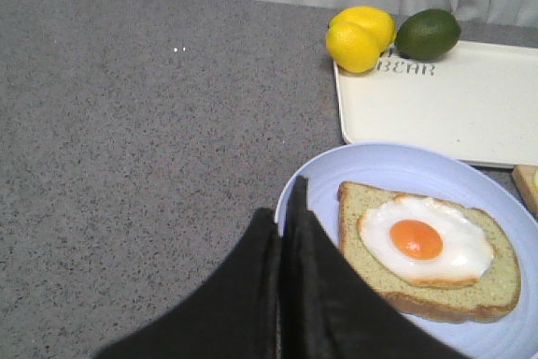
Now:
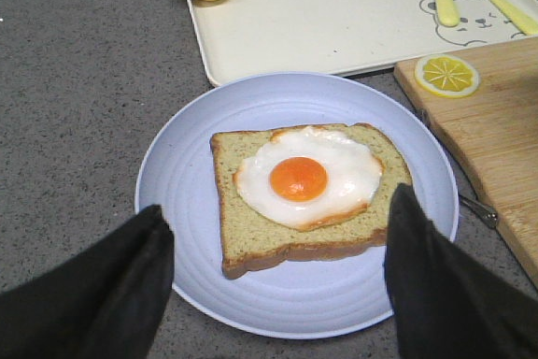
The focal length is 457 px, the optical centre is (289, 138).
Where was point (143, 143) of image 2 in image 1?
[279, 173]
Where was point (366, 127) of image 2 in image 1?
[482, 213]
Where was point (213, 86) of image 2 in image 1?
[345, 142]
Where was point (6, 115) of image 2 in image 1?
[177, 122]
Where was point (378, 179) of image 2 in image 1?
[490, 261]
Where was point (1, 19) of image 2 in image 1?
[184, 48]
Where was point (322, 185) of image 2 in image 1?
[437, 251]
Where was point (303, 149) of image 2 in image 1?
[422, 215]
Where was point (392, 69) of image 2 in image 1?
[511, 170]
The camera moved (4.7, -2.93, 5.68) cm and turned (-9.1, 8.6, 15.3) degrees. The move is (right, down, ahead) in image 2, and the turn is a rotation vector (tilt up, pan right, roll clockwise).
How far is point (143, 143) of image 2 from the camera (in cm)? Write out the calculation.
Same point in image 1: (279, 173)
Lens distortion: small
Without the rotation = (279, 173) rotated by (9.1, -8.6, -15.3) degrees = (210, 112)
Disparity in x = 210 - 143 = 67 px
Pixels from centre = 210 - 289 = -79 px
Depth = (focal length * move right - pixels from centre * move ahead) / disparity = (457 * 4.7 - (-79) * 5.68) / 67 = (2147.9 - (-448.72)) / 67 = 2596.62 / 67 = 38.8 cm
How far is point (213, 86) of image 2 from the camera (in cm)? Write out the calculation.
Same point in image 1: (345, 142)
Lens distortion: small
Without the rotation = (345, 142) rotated by (9.1, -8.6, -15.3) degrees = (266, 64)
Disparity in x = 266 - 213 = 53 px
Pixels from centre = 266 - 289 = -23 px
Depth = (focal length * move right - pixels from centre * move ahead) / disparity = (457 * 4.7 - (-23) * 5.68) / 53 = (2147.9 - (-130.64)) / 53 = 2278.54 / 53 = 43.0 cm
